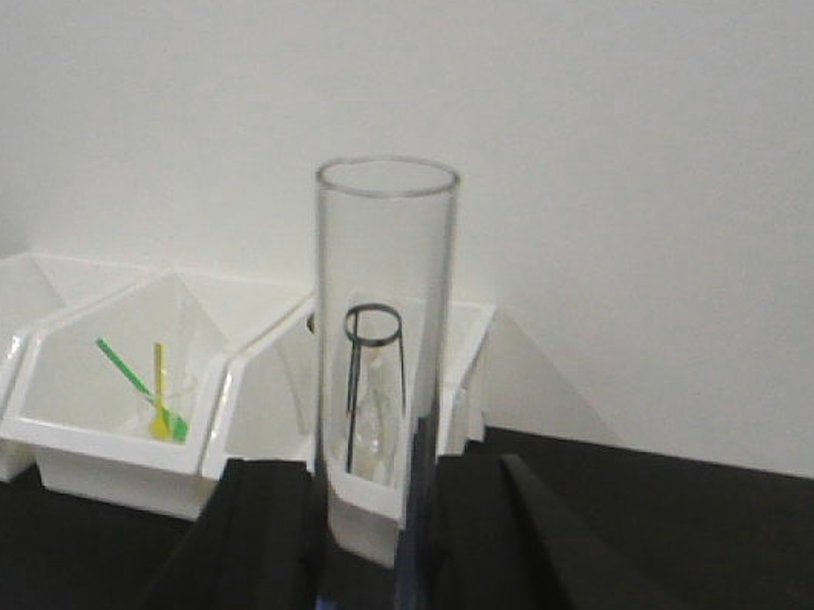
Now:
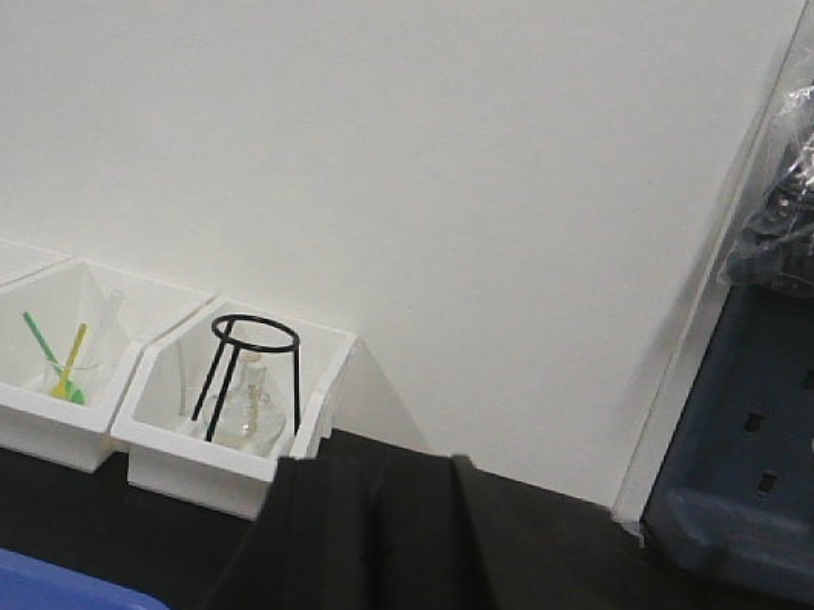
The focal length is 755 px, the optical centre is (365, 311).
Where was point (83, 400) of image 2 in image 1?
[185, 433]
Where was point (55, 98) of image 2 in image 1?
[111, 94]
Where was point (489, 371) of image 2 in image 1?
[681, 328]
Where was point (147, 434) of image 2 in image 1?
hidden
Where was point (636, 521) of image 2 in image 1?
out of view
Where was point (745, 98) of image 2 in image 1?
out of view
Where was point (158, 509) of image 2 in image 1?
hidden
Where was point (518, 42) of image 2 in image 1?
out of view
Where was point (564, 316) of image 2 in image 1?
[778, 238]
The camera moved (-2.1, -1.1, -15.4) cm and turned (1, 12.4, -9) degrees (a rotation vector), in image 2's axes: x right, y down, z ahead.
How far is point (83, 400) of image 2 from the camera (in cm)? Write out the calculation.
In image 1: (185, 433)
Lens distortion: small
Without the rotation = (185, 433) rotated by (-1, -12.4, 9) degrees = (-20, 411)
Parallax in x = -20 - 83 = -103 px
Pixels from centre = -20 - 365 = -385 px
Depth = (focal length * move right - pixels from centre * move ahead) / parallax = (755 * (-2.1) - (-385) * (-15.4)) / (-103) = (-1585.5 - 5929) / (-103) = -7514.5 / (-103) = 73.0 cm
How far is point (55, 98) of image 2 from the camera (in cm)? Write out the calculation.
In image 1: (111, 94)
Lens distortion: small
Without the rotation = (111, 94) rotated by (-1, -12.4, 9) degrees = (-44, 33)
Parallax in x = -44 - 55 = -99 px
Pixels from centre = -44 - 365 = -409 px
Depth = (focal length * move right - pixels from centre * move ahead) / parallax = (755 * (-2.1) - (-409) * (-15.4)) / (-99) = (-1585.5 - 6298.6) / (-99) = -7884.1 / (-99) = 79.6 cm
